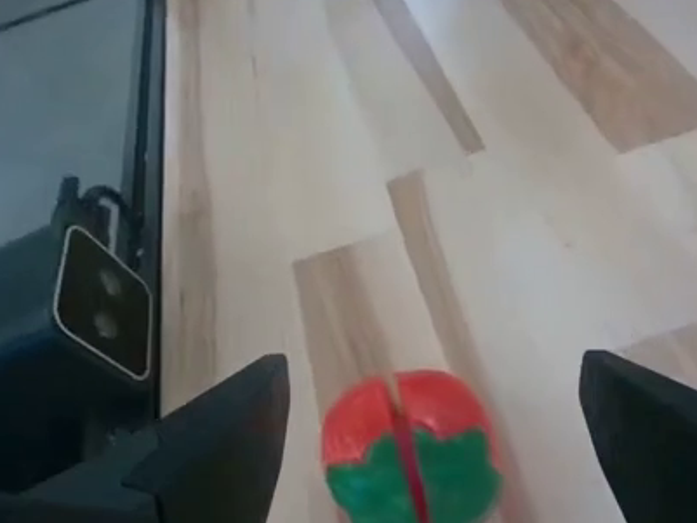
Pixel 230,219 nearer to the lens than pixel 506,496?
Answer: no
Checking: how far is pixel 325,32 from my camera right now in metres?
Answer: Along the camera's viewing axis, pixel 325,32 is 0.316 m out.
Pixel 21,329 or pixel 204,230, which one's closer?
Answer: Between pixel 204,230 and pixel 21,329, the one that comes first in depth is pixel 21,329.
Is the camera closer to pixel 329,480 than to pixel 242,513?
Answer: no
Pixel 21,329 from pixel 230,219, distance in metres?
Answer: Between pixel 21,329 and pixel 230,219, the distance is 0.101 m.
